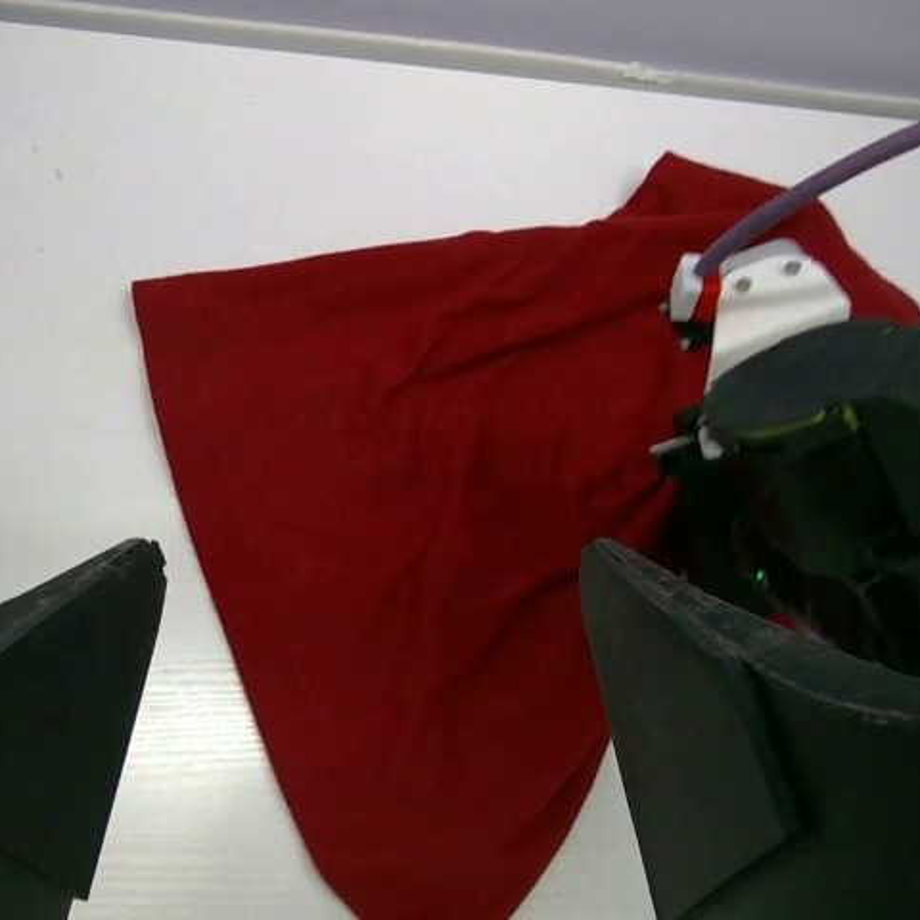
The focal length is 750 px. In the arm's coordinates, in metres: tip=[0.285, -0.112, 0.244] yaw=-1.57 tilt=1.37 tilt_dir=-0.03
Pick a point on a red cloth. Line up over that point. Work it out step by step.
Red cloth: pixel (407, 430)
Going straight down, the gripper lands at: (327, 728)
Offset right in the picture ~ 0.038 m
Offset up in the picture ~ 0.159 m
Picture right, in the arm's axes = (cos(yaw), sin(yaw)) = (cos(-1.57), sin(-1.57)) = (0.001, -1.000)
Picture up, in the arm's axes = (-sin(yaw), cos(yaw)) = (1.000, 0.001)
Move = offset right * picture right + offset up * picture up = 0.038 * (0.001, -1.000) + 0.159 * (1.000, 0.001) = (0.159, -0.038) m
Target = tip + move = (0.285, -0.112) + (0.159, -0.038) = (0.444, -0.150) m
Distance to move = sqrt(0.159**2 + (-0.038)**2) = 0.163 m
Lined up before the move (within 0.02 m)? 0.163 >= 0.02, so no
